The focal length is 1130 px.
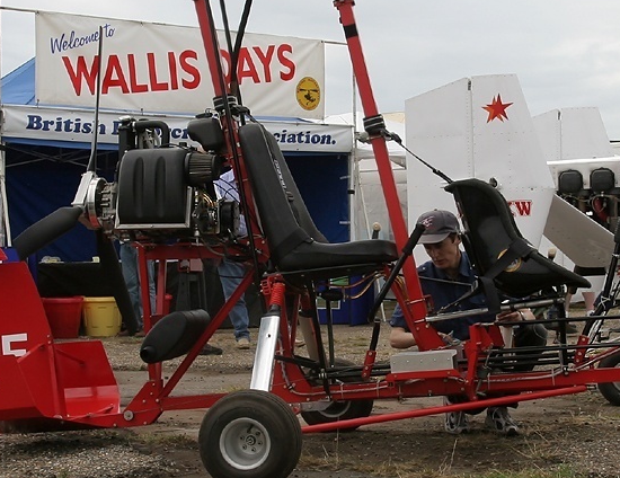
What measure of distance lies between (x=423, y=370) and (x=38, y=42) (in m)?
9.61

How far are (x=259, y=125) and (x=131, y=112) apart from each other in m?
8.68

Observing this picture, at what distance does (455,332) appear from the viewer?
7095 millimetres

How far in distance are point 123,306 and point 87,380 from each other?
482mm

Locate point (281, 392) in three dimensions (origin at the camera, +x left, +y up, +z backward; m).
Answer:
(0.16, -0.86, -6.37)

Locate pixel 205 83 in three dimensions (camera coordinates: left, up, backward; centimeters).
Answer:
(139, 207, -1507)

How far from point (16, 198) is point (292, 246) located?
10.6m

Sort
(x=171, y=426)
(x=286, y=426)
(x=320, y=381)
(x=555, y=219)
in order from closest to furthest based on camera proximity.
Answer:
(x=286, y=426) < (x=320, y=381) < (x=171, y=426) < (x=555, y=219)

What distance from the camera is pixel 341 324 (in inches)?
693

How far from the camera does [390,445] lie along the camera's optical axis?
6.78 metres

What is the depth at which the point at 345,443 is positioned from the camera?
688 centimetres

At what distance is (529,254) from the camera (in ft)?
20.5

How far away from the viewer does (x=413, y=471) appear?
5.87 m

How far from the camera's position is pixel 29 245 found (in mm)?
6052

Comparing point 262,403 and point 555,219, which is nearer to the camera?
point 262,403

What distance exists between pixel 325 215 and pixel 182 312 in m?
10.8

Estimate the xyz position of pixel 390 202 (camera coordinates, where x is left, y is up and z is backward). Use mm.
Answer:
(-435, 198, -6069)

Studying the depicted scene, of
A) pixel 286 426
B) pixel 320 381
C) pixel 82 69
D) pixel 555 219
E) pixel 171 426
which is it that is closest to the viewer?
pixel 286 426

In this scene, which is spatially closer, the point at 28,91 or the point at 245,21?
the point at 245,21

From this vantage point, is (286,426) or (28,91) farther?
(28,91)

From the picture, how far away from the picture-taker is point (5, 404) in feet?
20.2

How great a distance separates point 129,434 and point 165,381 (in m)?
0.79

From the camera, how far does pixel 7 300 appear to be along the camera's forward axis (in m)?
6.27
